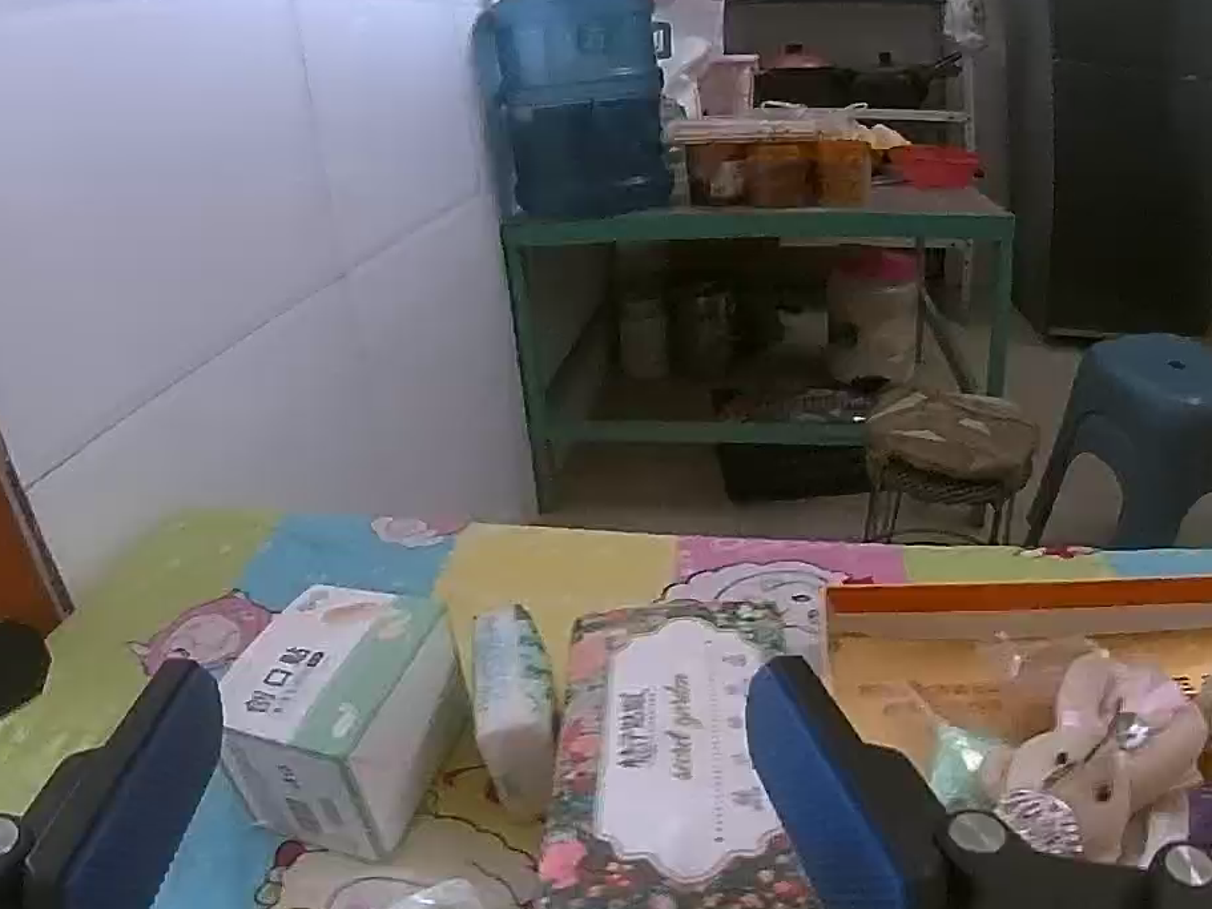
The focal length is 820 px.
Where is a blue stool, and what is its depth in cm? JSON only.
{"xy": [1151, 433], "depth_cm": 80.4}
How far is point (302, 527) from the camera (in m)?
0.528
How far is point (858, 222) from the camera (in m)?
1.094
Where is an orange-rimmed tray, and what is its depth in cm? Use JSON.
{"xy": [1086, 598], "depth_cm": 30.3}
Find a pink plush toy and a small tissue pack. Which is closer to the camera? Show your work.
Pink plush toy: at (1106, 743), depth ≈ 19.1 cm
Small tissue pack: at (512, 704), depth ≈ 28.4 cm
Comparison: 19.1 < 28.4
Answer: pink plush toy
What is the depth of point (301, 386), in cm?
76.8
